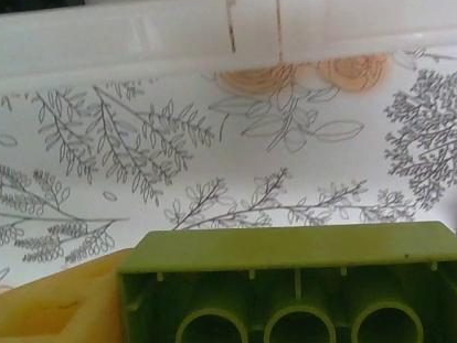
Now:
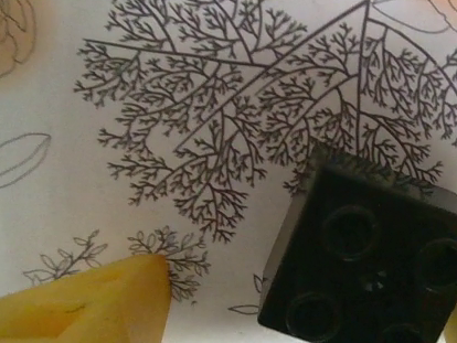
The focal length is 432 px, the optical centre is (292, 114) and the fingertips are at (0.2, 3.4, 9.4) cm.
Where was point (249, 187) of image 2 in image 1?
[447, 186]
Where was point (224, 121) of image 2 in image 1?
[447, 150]
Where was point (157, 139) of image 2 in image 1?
[413, 147]
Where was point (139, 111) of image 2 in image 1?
[409, 131]
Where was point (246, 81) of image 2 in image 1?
out of view
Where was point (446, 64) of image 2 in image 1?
out of view
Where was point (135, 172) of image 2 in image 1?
[396, 158]
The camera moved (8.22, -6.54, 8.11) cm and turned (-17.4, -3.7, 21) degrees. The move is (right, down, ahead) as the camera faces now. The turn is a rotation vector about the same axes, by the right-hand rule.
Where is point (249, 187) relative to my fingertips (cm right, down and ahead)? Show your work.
Same point in image 1: (447, 186)
Lens distortion: small
Without the rotation = (447, 186) rotated by (17.4, 3.7, -21) degrees = (473, -12)
Shift in x = 473 - 249 = 224 px
Pixels from centre = 473 - 292 = 181 px
Depth = (focal length * move right - pixels from centre * move ahead) / shift = (432 * 8.22 - 181 * 8.11) / 224 = (3551.04 - 1467.91) / 224 = 2083.13 / 224 = 9.3 cm
Right of the camera = (x - centre x) * depth / focal length = (249 - 292) * 9.3 / 432 = -0.9 cm
Down from the camera = (y - centre y) * depth / focal length = (187 - 114) * 9.3 / 432 = 1.6 cm
From the fingertips = (right, down, depth) - fingertips = (-0.9, 1.6, 9.3) - (0.2, 3.4, 9.4) = (-1.1, -1.8, -0.1) cm
If I closed now, would that point be between the fingertips? maybe
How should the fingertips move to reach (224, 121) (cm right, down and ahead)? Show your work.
Same point in image 1: (447, 150)
Lens distortion: small
Without the rotation = (447, 150) rotated by (17.4, 3.7, -21) degrees = (464, -49)
Shift in x = 464 - 224 = 240 px
Pixels from centre = 464 - 292 = 172 px
Depth = (focal length * move right - pixels from centre * move ahead) / shift = (432 * 8.22 - 172 * 8.11) / 240 = (3551.04 - 1394.92) / 240 = 2156.12 / 240 = 9.0 cm
Right of the camera = (x - centre x) * depth / focal length = (224 - 292) * 9.0 / 432 = -1.4 cm
Down from the camera = (y - centre y) * depth / focal length = (121 - 114) * 9.0 / 432 = 0.1 cm
From the fingertips = (right, down, depth) - fingertips = (-1.4, 0.1, 9.0) - (0.2, 3.4, 9.4) = (-1.6, -3.3, -0.4) cm
If I closed now, would that point be between the fingertips? no
